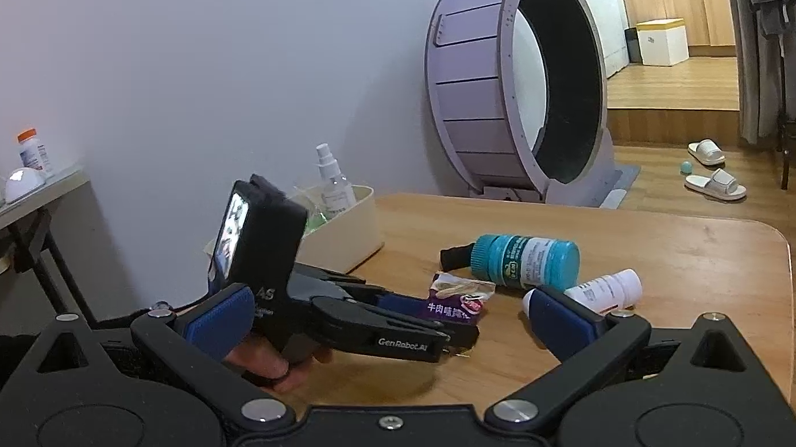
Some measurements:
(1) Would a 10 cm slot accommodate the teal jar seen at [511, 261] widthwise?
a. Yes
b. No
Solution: a
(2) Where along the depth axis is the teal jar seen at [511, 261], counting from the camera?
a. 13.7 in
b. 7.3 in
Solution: a
